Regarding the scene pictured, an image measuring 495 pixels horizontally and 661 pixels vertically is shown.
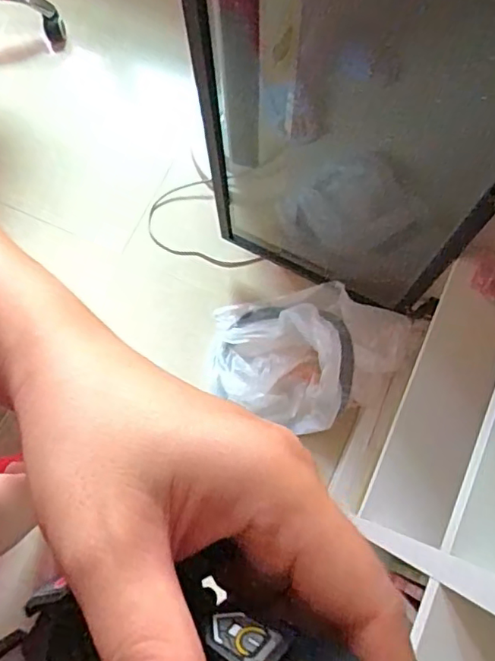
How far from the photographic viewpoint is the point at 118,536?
12.3 cm

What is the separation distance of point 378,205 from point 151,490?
102.0 centimetres

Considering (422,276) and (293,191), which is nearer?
(422,276)

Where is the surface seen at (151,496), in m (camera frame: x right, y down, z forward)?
(-0.021, 0.037, 0.127)

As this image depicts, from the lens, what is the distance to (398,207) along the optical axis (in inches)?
41.52

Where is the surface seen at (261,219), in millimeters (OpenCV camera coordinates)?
(30, -229, 1126)

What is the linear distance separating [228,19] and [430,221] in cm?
50.4

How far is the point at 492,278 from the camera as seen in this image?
701mm

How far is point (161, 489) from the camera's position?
12.7 centimetres

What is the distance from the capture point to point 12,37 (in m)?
1.218

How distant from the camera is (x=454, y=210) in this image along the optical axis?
3.301ft

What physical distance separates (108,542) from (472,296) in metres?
0.698

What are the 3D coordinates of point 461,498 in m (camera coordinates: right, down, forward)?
(0.142, 0.109, 0.375)

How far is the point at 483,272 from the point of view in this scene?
704mm

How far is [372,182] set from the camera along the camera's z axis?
3.539ft

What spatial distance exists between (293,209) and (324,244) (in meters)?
0.097

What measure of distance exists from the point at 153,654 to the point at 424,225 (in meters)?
1.018

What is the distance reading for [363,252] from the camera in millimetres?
1064

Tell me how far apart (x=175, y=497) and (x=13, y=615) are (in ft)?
3.429
